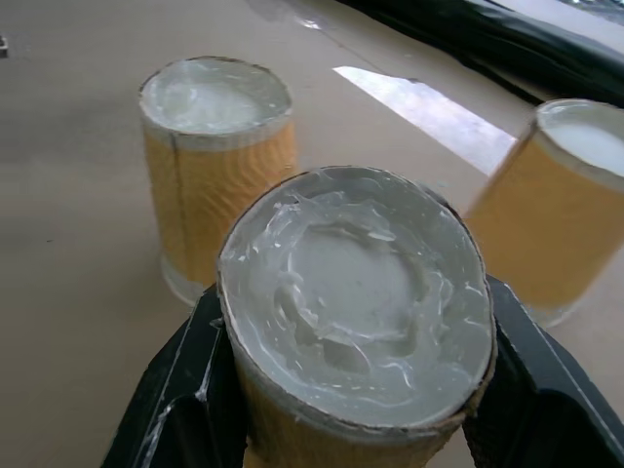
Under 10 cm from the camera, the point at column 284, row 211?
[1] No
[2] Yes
2
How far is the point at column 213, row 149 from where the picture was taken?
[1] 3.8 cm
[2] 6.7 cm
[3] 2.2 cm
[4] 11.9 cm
4
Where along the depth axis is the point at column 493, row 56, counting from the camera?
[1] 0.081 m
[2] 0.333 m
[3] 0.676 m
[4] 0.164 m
2
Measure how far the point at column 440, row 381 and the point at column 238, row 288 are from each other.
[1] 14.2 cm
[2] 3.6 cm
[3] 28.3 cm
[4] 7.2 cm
2
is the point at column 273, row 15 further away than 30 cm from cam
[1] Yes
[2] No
1
